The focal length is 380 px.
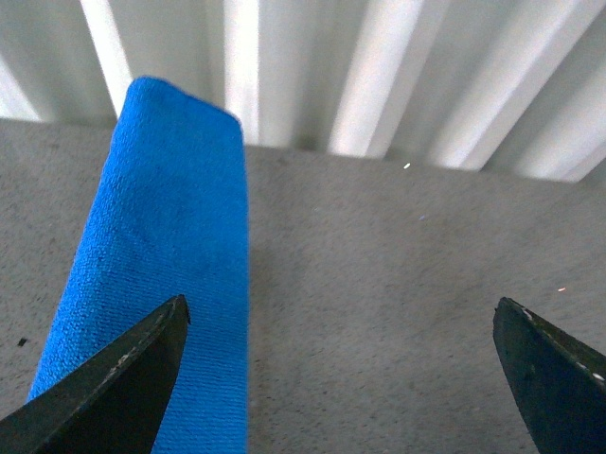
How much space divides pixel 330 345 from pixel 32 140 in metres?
0.439

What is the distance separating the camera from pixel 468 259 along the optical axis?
0.453 meters

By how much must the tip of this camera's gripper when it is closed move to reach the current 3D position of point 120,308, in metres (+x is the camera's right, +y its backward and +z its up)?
(-0.101, -0.090, -0.017)

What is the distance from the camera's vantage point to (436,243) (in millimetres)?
461

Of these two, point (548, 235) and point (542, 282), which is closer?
point (542, 282)

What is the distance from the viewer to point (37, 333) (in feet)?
1.079

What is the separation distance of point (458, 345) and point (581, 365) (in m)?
0.337

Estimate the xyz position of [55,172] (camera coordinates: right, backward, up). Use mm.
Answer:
(-290, -440, 71)

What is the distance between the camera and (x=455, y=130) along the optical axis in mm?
517

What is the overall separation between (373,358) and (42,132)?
484 millimetres

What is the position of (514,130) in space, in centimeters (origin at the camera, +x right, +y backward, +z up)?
(31.5, -55.6, 15.3)

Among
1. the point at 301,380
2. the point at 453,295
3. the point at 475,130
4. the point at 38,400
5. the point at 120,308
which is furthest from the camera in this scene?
the point at 475,130

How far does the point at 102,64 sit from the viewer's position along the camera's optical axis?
42.5 cm

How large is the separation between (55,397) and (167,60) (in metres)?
0.452

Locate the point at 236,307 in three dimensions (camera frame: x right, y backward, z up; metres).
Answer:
(-0.042, -0.241, -0.048)

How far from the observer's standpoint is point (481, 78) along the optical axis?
0.458m

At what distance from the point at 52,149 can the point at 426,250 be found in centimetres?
47.2

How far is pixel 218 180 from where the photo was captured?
285mm

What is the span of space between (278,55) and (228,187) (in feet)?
0.669

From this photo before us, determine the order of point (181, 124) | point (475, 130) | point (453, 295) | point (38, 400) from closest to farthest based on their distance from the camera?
point (38, 400), point (181, 124), point (453, 295), point (475, 130)

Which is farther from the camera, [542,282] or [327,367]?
[542,282]

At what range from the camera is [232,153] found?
31.1cm

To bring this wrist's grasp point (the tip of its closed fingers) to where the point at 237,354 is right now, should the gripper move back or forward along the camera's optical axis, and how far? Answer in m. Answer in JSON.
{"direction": "forward", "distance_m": 0.124}

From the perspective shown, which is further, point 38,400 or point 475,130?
point 475,130

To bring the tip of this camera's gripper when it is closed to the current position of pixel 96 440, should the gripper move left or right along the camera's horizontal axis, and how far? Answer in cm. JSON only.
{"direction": "left", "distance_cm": 4.4}

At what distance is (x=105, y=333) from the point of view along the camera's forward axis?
0.181 meters

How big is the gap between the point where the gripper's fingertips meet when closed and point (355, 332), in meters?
0.286
